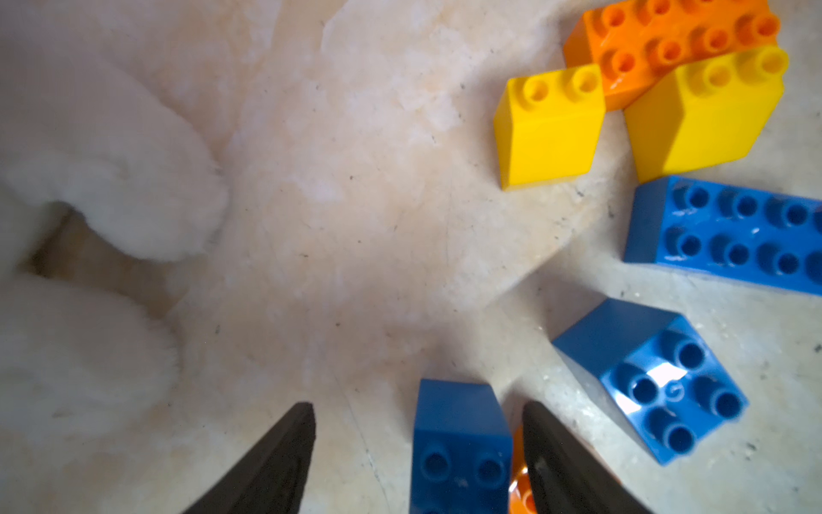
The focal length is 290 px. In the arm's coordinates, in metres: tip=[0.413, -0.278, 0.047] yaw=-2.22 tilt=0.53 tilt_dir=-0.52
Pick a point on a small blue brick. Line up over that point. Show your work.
Small blue brick: at (460, 444)
Spot straight below the gripper: (415, 416)
Offset right in the picture ≈ 0.014 m
Offset up in the picture ≈ -0.002 m
Picture right, in the arm's axes = (cos(yaw), sin(yaw)) = (cos(-2.22), sin(-2.22)) = (-0.605, -0.797)
Picture up, in the arm's axes = (-sin(yaw), cos(yaw)) = (0.797, -0.605)
Move = offset right · picture right + offset up · picture up = 0.014 · (-0.605, -0.797) + (-0.002) · (0.797, -0.605) = (-0.010, -0.010) m
Target = tip + move = (0.413, -0.278) + (-0.010, -0.010) = (0.403, -0.288) m
Distance to move = √((-0.010)² + (-0.010)²) = 0.014 m
Lined up before the move (within 0.02 m)? 0.014 < 0.02, so yes
